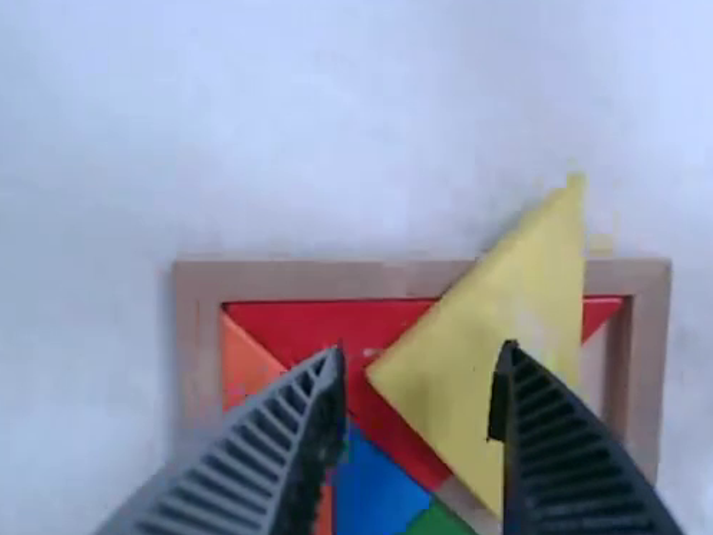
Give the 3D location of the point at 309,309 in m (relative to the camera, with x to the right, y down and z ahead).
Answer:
(-0.011, 0.010, 0.155)

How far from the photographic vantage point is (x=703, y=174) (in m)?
0.163

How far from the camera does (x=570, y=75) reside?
0.156 meters

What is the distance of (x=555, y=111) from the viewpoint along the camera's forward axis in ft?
0.517

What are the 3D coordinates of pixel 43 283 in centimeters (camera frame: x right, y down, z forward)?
(-7.4, 0.4, 15.8)

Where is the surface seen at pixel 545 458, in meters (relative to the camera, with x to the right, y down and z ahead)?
(0.028, 0.028, 0.095)

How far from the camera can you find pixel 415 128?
0.513 feet

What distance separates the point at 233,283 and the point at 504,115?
3.03 inches

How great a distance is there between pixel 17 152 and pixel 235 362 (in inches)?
2.72

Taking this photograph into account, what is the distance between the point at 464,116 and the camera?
156mm

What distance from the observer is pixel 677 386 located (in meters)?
0.174

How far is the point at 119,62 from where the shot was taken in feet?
0.490

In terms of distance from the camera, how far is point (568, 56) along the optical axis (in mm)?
155

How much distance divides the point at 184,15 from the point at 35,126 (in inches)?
1.67

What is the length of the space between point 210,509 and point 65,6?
116 millimetres

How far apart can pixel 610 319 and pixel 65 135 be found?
14.0 cm

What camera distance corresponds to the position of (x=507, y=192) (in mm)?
161
